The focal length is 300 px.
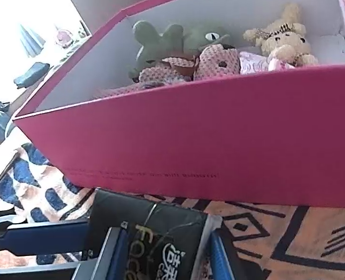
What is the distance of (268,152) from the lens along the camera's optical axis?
15.9 cm

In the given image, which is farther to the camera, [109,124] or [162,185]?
[162,185]

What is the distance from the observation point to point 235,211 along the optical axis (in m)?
0.206

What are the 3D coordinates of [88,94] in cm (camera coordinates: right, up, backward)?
(-10.2, 5.6, -34.9)

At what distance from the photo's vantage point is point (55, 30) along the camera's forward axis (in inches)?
99.89

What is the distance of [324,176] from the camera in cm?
15.4

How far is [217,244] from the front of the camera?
104mm

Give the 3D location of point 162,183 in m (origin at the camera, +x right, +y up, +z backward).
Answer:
(-0.007, -0.034, -0.232)

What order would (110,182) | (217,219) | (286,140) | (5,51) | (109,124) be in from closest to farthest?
(217,219)
(286,140)
(109,124)
(110,182)
(5,51)

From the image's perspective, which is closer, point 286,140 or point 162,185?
point 286,140

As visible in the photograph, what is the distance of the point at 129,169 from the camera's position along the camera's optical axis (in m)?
0.237

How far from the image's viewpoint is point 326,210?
17.2 centimetres

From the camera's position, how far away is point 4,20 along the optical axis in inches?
84.07

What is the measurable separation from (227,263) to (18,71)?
106.06 inches

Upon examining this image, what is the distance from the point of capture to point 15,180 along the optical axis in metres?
0.399

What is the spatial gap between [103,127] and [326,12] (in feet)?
0.904

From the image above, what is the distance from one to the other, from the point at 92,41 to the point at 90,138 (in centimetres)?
18.7

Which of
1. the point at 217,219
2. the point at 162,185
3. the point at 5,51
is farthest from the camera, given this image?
the point at 5,51

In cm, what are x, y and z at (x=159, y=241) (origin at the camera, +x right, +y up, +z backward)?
(-0.5, -4.2, -11.9)

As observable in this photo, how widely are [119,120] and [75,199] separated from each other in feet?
0.502

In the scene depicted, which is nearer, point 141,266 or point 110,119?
point 141,266

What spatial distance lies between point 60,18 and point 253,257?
2.834 m

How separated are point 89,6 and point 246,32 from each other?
250.6 centimetres
